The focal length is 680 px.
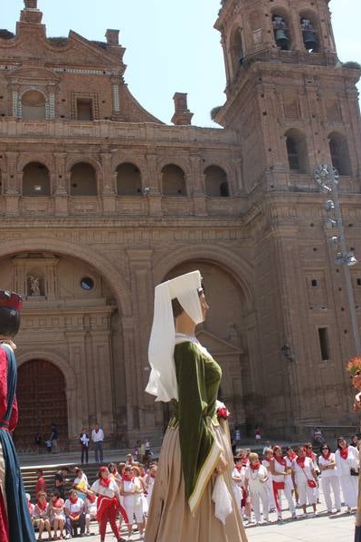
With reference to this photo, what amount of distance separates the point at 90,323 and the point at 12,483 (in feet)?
74.1

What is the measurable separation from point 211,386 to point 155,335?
1.77 ft

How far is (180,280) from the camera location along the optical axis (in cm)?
496

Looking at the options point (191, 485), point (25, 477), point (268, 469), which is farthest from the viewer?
point (25, 477)

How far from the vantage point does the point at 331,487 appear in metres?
14.0

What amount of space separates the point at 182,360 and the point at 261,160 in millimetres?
23609

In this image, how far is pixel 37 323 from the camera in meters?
26.4

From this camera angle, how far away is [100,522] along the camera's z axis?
11.9 m

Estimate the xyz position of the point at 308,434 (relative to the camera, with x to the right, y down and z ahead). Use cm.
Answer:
(444, 564, 2365)

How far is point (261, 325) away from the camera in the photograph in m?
27.1

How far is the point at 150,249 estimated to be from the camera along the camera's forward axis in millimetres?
26875

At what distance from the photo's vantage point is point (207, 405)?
4697 millimetres

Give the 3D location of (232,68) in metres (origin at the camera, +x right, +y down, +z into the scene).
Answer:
(2.48, -9.56, 31.68)

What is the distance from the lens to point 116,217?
88.4 feet

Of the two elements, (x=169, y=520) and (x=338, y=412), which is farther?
(x=338, y=412)

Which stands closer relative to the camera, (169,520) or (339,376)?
(169,520)

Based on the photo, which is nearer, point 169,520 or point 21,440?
point 169,520

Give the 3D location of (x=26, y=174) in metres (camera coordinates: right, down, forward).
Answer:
(-6.42, -4.02, 28.11)

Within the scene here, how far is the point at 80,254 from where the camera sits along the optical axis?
1037 inches

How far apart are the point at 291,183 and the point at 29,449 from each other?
14325 millimetres

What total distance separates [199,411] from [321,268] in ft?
73.4

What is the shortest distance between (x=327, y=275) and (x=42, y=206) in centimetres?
1143

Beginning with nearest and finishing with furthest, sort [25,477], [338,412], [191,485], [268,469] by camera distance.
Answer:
[191,485]
[268,469]
[25,477]
[338,412]
